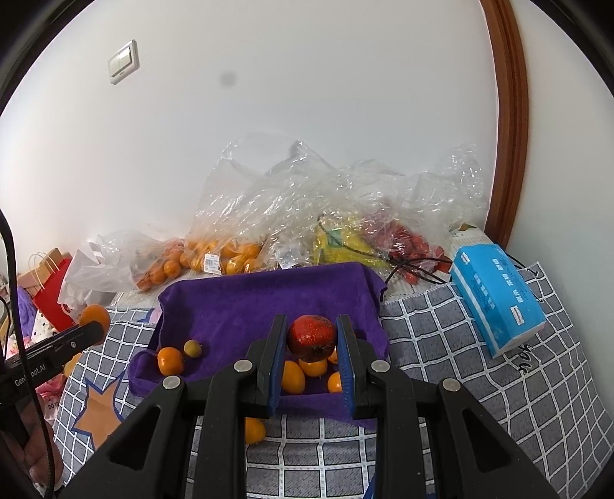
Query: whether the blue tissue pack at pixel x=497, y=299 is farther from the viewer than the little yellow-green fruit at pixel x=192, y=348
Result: No.
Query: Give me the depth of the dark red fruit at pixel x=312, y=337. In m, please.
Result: 0.102 m, roughly.
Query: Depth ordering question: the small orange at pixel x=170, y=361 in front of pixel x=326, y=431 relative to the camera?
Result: No.
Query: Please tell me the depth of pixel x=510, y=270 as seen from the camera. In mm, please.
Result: Its depth is about 243 mm.
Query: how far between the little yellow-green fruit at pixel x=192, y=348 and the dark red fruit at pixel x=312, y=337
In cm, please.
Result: Around 26.3 cm.
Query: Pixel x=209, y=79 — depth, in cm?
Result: Approximately 30.3 cm.
